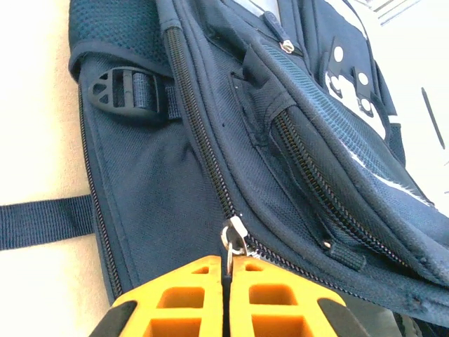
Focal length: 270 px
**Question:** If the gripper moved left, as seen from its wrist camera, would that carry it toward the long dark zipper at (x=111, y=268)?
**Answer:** Yes.

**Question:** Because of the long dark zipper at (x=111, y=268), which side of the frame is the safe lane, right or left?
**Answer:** Right.

